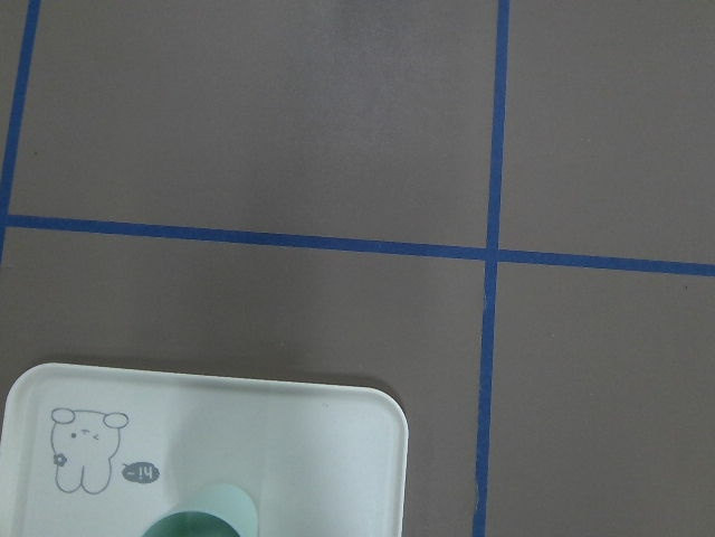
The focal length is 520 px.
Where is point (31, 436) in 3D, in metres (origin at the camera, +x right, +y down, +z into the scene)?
(-0.255, 0.133, 0.402)

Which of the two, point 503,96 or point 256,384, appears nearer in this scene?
point 256,384

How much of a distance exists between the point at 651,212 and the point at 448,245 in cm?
17.5

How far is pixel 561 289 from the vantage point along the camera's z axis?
42.7 centimetres

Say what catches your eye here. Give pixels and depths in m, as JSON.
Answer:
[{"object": "tray", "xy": [279, 448], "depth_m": 0.407}]

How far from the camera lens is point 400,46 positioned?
17.43 inches

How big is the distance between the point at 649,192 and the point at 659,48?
13.0 cm

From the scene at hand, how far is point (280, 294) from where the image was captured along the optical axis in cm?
42.1

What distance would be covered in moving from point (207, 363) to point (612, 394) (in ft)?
1.083

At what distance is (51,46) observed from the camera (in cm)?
43.5

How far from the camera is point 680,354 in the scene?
424 mm

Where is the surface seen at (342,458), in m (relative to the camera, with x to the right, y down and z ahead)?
(-0.012, 0.151, 0.407)

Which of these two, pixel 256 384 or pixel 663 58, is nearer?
pixel 256 384

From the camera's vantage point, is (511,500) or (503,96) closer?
(511,500)

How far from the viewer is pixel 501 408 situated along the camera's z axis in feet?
1.366

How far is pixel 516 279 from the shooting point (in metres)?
0.426

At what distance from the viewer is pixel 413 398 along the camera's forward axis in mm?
415

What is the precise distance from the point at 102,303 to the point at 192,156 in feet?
0.462
